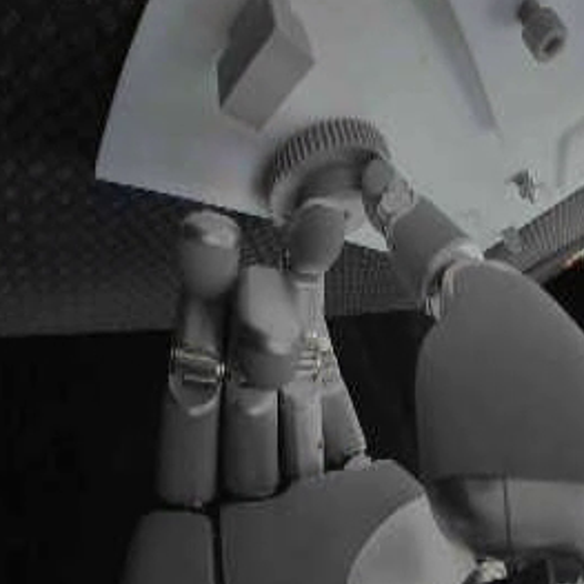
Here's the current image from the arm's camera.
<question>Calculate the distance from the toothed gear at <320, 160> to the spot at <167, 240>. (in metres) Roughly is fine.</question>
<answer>~0.09 m</answer>
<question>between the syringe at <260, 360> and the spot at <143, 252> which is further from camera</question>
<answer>can't see any syringe</answer>
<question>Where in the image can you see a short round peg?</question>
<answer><540, 27></answer>
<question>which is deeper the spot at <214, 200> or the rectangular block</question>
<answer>the spot at <214, 200></answer>
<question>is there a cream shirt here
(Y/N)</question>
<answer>N</answer>
